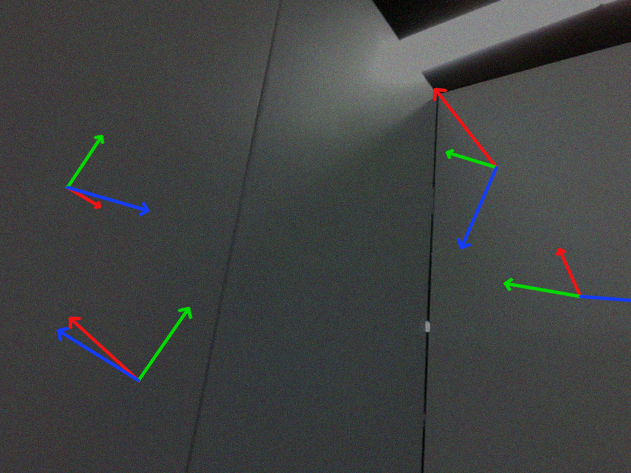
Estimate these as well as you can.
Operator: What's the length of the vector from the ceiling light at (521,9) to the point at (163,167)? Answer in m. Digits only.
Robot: 2.453
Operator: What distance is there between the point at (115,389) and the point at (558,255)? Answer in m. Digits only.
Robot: 0.604
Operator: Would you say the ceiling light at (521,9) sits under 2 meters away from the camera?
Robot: No.
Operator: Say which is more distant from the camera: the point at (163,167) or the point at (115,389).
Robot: point at (163,167)
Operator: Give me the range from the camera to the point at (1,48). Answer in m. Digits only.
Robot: 0.484
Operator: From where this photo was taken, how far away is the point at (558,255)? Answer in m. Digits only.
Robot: 0.926
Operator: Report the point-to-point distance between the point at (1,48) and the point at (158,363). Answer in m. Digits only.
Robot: 0.243
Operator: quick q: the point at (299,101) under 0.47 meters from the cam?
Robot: No.
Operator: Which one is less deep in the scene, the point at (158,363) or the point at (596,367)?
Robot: point at (158,363)
